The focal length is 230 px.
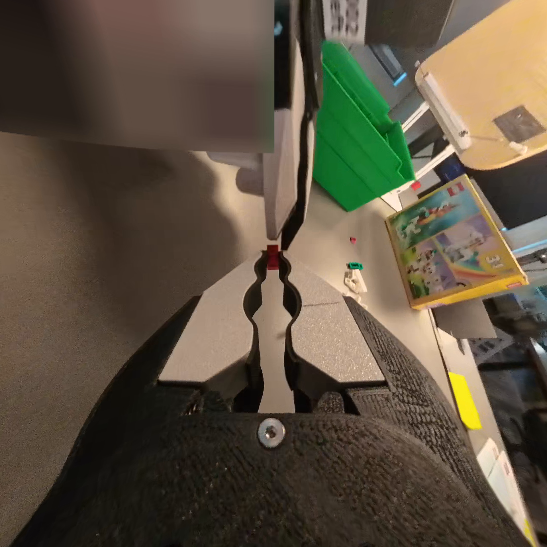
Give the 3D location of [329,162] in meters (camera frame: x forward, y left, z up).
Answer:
(0.324, -0.079, 0.156)

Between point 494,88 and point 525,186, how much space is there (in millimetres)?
1629

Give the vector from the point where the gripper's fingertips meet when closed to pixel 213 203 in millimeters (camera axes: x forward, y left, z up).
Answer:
(59, 55, 51)

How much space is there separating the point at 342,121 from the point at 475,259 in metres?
0.276

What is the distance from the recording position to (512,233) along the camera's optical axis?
143.86 inches

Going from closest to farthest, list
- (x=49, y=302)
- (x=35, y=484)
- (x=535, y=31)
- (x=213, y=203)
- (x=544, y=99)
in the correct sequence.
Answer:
(x=35, y=484) → (x=49, y=302) → (x=213, y=203) → (x=544, y=99) → (x=535, y=31)

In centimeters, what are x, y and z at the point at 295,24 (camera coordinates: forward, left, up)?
(11.4, -1.1, 12.3)

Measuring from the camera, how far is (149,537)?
38mm

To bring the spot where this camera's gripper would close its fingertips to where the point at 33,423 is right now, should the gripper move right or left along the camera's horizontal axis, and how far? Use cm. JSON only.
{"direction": "left", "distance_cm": 10.4}

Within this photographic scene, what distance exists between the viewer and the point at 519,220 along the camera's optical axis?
5.410 feet

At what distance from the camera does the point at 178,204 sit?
7.43 inches

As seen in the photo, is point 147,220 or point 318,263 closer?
point 147,220

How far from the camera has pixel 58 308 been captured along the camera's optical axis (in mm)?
119

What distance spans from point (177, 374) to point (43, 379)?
0.301 feet

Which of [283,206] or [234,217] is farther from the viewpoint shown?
[234,217]

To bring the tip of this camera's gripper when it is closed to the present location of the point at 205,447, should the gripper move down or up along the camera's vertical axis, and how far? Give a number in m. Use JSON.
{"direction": "down", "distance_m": 0.050}

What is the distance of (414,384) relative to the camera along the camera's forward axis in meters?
0.063

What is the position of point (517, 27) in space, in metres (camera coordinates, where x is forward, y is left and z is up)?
(0.424, -0.452, 0.455)

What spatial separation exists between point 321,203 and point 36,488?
355mm

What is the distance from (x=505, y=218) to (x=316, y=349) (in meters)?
2.343

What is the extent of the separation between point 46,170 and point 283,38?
155 mm

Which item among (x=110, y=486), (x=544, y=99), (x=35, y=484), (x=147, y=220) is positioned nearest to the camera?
(x=110, y=486)

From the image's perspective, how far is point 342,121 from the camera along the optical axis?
0.278 meters

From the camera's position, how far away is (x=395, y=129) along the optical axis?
16.76 inches

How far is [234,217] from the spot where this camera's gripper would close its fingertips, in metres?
0.087

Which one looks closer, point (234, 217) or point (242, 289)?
point (242, 289)

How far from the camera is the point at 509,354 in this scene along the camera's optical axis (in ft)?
7.870
